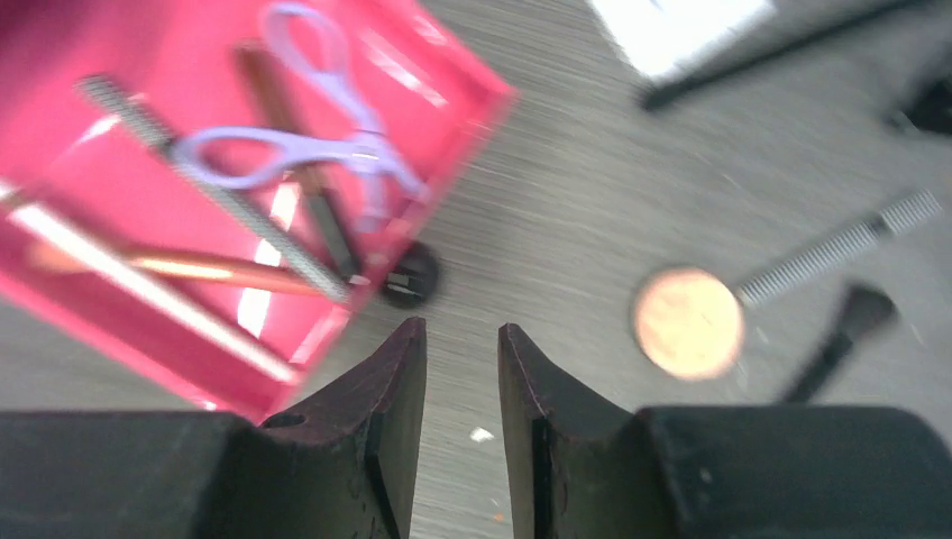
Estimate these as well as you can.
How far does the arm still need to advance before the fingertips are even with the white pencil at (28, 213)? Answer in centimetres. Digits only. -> 4.7
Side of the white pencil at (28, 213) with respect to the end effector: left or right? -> left
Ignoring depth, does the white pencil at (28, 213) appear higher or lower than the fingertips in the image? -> higher
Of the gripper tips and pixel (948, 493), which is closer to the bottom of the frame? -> pixel (948, 493)
